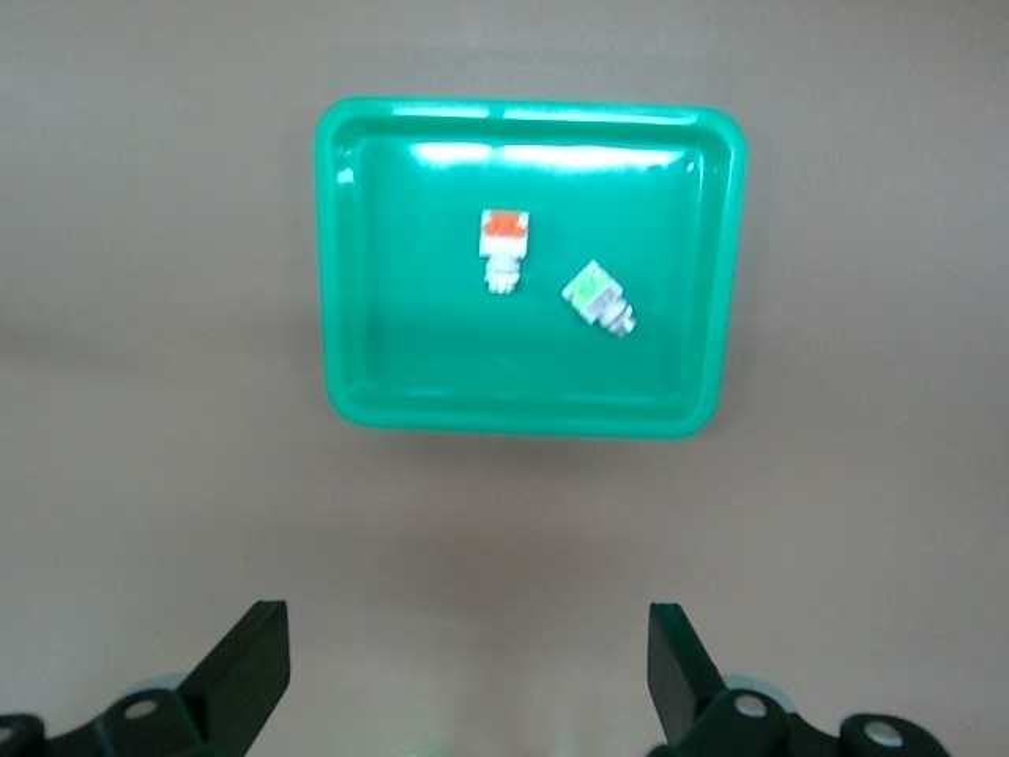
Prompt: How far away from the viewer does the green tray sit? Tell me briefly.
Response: The scene depth at the green tray is 20.8 inches.

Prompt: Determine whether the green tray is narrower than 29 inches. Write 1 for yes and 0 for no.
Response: 1

